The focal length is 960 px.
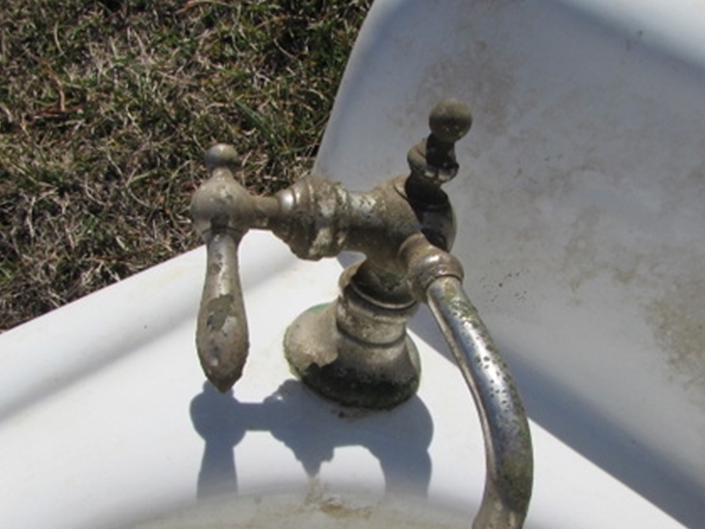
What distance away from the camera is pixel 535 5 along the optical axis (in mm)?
531

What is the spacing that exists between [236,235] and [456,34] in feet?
0.67

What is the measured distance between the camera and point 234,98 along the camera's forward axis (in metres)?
1.15

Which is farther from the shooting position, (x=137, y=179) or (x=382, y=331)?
(x=137, y=179)

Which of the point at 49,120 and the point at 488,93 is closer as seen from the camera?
the point at 488,93

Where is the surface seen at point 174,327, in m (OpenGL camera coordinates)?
(-0.10, -0.04, -0.55)

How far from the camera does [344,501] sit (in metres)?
0.53

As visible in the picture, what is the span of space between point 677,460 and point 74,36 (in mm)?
915

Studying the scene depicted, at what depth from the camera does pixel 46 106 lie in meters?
1.15

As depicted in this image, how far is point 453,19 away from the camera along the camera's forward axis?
56 centimetres

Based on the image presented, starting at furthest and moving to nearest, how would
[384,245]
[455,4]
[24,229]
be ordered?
[24,229], [455,4], [384,245]

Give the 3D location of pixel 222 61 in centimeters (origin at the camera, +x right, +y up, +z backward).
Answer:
(-16, 25, -119)

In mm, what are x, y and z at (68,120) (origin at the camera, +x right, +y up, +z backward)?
(-339, 172, -1144)

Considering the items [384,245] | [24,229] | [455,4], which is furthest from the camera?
[24,229]

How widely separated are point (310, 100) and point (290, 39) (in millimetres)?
91

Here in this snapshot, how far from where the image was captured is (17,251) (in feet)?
3.51

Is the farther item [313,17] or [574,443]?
[313,17]

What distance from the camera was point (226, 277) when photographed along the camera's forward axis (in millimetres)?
428

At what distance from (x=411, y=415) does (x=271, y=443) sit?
0.09 m

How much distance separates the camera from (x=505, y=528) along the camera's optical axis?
37 centimetres

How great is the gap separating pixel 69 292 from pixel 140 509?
24.8 inches

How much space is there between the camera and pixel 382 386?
550 mm

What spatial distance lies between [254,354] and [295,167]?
591 millimetres
